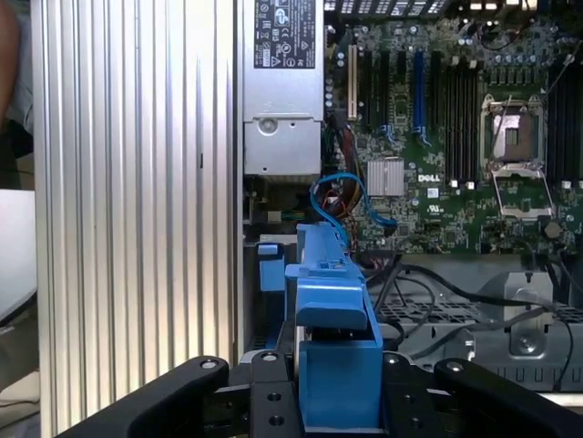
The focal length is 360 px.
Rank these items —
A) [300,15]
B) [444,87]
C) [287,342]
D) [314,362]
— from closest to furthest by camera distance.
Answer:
[314,362] < [287,342] < [300,15] < [444,87]

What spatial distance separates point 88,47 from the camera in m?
0.45

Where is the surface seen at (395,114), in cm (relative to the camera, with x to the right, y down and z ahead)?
(12.6, -13.1, 43.2)

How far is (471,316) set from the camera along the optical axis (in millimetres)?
389

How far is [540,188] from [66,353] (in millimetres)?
632

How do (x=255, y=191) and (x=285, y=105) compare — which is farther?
(x=255, y=191)

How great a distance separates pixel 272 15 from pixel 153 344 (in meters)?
0.40

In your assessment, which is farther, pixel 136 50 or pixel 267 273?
pixel 136 50

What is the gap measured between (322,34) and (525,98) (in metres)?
0.29

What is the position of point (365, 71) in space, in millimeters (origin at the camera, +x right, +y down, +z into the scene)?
(89, -181, 427)

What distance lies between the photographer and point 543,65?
431mm

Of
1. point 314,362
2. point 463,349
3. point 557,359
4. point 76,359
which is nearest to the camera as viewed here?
point 314,362

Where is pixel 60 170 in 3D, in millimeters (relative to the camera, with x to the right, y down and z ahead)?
(-293, -68, 455)

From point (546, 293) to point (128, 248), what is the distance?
47.4 centimetres

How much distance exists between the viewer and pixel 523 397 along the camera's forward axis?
0.317 feet

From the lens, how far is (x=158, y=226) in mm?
455

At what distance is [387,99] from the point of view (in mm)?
428

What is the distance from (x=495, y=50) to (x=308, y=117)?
294 millimetres

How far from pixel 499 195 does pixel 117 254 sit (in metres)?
0.48

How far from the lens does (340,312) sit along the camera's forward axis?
105mm

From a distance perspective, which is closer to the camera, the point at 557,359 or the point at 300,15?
the point at 300,15

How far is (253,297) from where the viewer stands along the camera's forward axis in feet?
1.21

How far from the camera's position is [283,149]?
0.964 feet
